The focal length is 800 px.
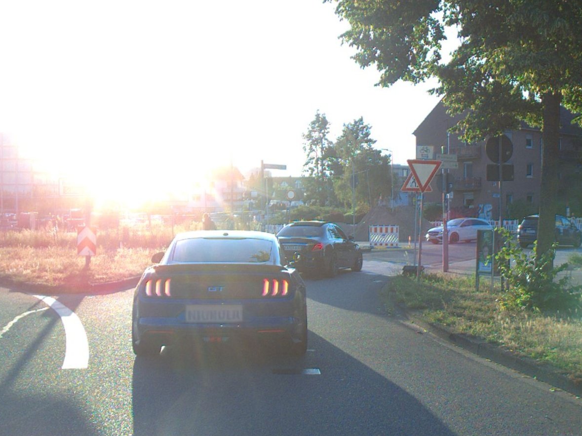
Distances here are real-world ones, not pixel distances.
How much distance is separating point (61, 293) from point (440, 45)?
929cm

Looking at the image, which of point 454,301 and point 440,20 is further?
point 440,20

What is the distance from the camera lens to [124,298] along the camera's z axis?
645 inches

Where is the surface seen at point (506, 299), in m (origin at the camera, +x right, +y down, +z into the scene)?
(3.89, 1.40, 14.12)

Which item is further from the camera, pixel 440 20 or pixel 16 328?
pixel 440 20

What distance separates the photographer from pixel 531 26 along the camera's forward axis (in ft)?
31.9

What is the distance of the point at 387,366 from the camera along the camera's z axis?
839cm

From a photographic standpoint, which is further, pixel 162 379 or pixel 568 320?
pixel 568 320

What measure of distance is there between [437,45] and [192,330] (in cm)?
909

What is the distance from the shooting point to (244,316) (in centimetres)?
816

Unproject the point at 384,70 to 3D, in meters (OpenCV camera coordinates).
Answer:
(1.73, -2.61, 14.68)

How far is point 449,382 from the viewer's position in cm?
748

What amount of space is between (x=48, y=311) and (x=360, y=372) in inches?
284

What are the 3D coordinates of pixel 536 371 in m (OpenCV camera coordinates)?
(2.45, 1.46, 7.79)

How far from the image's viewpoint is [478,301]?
1376cm

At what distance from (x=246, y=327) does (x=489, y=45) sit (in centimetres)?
579

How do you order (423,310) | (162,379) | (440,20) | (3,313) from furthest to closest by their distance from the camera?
(440,20) > (3,313) > (423,310) > (162,379)

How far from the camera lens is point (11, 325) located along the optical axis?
11.9 meters

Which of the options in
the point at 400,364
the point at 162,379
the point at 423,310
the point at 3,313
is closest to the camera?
the point at 162,379

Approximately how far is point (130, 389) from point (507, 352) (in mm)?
3956

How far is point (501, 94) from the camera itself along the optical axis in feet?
50.8

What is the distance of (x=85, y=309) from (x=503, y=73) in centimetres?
821

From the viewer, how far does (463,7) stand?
32.8ft
